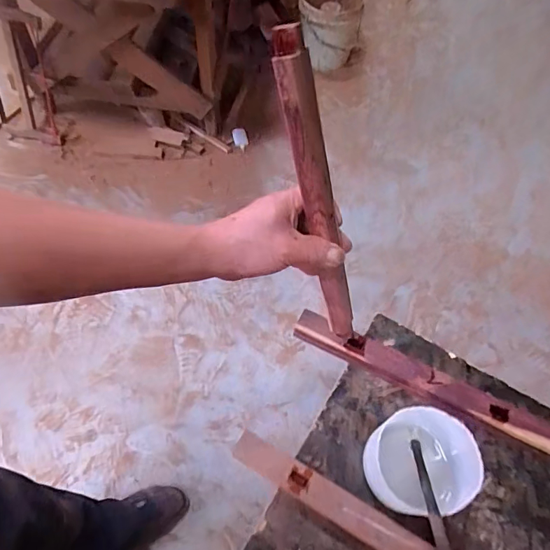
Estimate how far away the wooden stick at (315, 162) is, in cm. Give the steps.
Opposite edges: (284, 23), (347, 339)
Actual span ≈ 28.5 cm
Apparent span = √((347 − 284)² + (339 − 23)²) = 322 px
Focal length ≈ 450 px
Distance = focal length × actual span ÷ apparent span = 450 × 28.5 ÷ 322 = 39.8 cm
